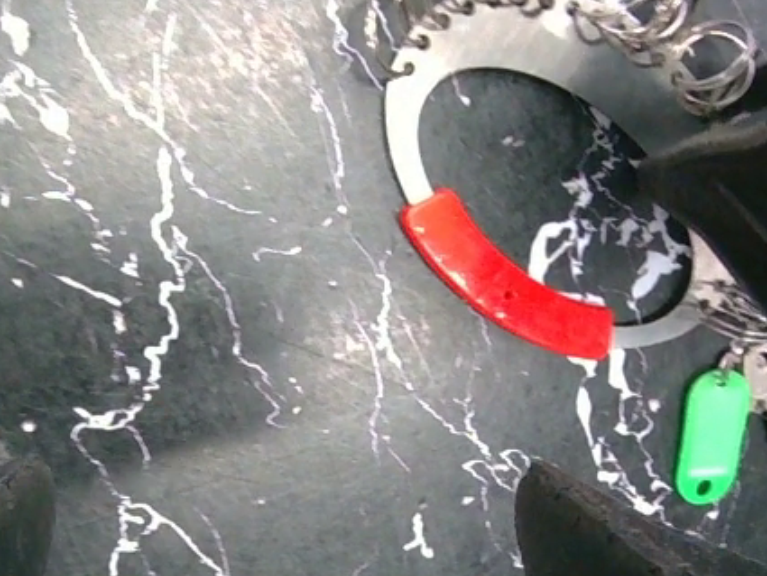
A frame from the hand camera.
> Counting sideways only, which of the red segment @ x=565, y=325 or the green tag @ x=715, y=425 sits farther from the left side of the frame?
the green tag
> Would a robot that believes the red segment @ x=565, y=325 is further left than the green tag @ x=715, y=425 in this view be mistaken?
no
